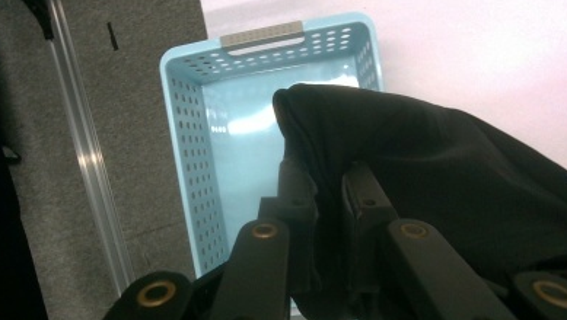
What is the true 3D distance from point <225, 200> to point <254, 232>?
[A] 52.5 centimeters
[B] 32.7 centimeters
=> B
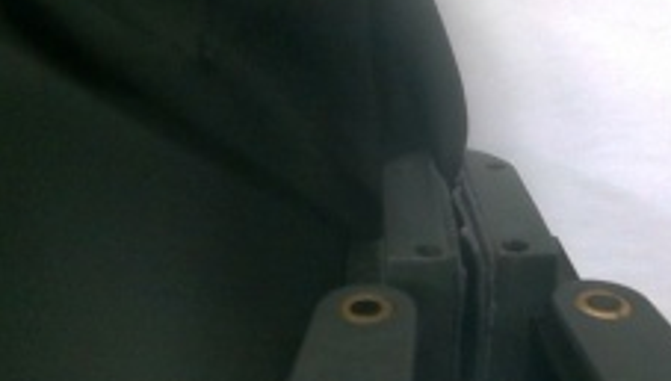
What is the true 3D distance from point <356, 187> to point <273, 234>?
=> 1.7 centimeters
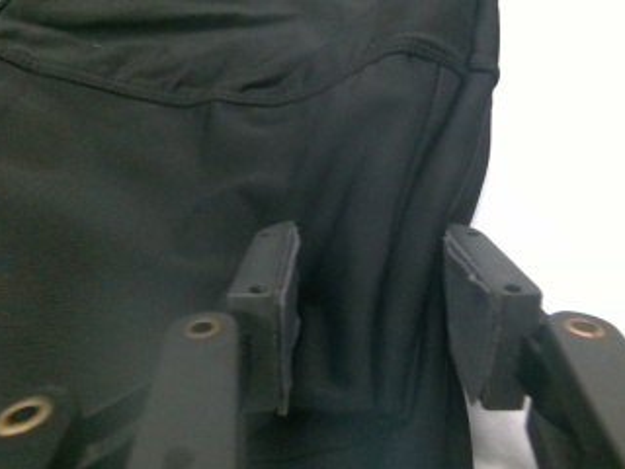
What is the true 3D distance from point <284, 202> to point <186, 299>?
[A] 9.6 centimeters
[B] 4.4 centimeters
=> B
